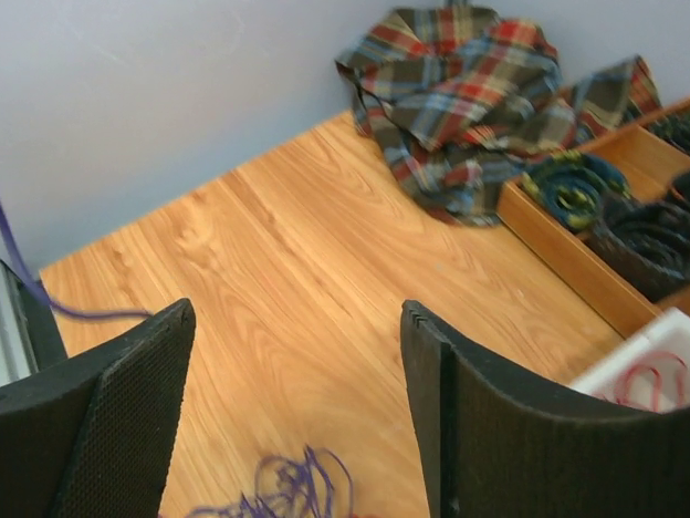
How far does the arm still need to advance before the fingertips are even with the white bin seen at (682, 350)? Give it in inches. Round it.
Approx. 3 inches.
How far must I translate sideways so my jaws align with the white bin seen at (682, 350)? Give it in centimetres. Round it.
27 centimetres right to line up with the white bin seen at (682, 350).
